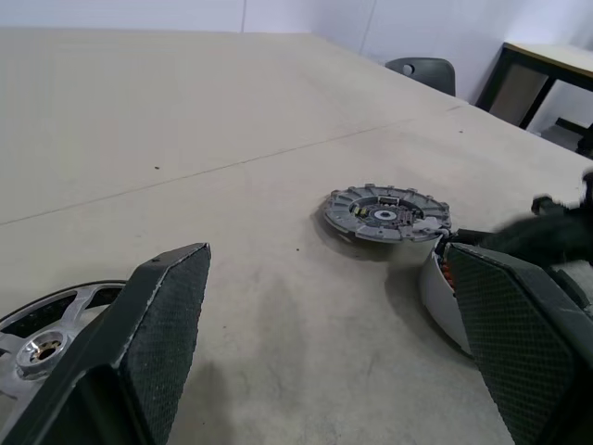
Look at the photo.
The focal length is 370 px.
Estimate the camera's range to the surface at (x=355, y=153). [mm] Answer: 355 millimetres
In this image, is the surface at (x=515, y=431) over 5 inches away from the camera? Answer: no
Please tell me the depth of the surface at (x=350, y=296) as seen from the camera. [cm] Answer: 20.4 centimetres
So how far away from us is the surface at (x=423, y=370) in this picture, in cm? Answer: 17.3 centimetres
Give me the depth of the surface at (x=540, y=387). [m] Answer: 0.064 metres
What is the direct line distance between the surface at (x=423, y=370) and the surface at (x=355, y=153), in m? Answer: 0.228 metres
